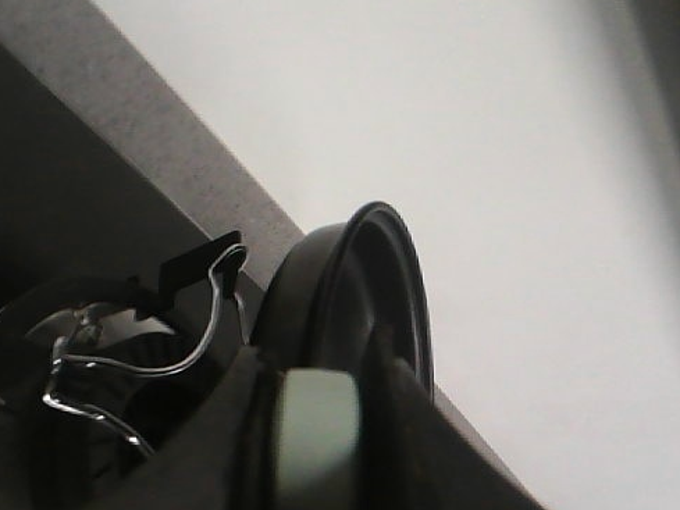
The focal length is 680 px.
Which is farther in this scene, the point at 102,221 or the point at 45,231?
the point at 102,221

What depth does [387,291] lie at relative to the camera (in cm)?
27.7

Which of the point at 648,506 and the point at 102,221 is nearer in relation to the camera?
the point at 102,221

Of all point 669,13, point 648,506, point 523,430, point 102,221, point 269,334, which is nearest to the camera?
point 269,334

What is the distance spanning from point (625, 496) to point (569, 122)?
0.646 meters

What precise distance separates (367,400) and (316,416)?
0.047 ft

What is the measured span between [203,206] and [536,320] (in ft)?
1.164

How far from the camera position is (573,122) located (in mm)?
480

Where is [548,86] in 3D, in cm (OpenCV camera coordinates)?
(13.9, -11.2, 45.8)

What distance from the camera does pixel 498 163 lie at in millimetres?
508

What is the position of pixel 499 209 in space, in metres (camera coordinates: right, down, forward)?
(0.127, -0.036, 0.543)

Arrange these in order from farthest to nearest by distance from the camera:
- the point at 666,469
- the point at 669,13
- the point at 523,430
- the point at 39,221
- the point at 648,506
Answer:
the point at 648,506
the point at 666,469
the point at 523,430
the point at 669,13
the point at 39,221

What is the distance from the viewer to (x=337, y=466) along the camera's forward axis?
0.096m

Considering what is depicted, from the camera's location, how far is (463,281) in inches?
24.02

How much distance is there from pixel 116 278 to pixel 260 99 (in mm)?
185

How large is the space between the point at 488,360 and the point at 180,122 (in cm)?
40.6

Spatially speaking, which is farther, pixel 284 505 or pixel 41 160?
pixel 41 160

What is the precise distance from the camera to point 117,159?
0.379 metres

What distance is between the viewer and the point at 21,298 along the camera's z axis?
26.7 centimetres

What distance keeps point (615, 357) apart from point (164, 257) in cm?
49.3

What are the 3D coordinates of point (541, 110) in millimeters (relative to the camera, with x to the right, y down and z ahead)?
(139, -100, 473)

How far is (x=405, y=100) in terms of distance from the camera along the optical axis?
470 mm

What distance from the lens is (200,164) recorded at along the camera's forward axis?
46.2 centimetres
